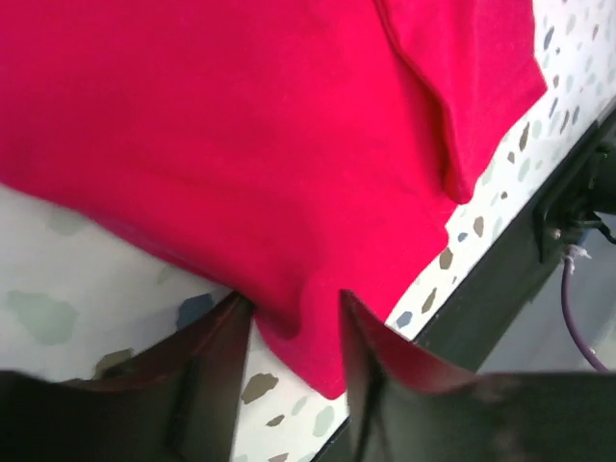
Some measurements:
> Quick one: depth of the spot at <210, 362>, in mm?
Maybe 84 millimetres.
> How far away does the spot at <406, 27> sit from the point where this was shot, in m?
It's about 0.157 metres away.
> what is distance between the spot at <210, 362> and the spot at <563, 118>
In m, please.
I'd say 0.346 metres.
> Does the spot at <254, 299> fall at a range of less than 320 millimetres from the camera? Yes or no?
yes
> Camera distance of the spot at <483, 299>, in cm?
It's roughly 30.5 centimetres from the lens.
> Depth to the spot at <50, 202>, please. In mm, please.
Looks like 100 millimetres.
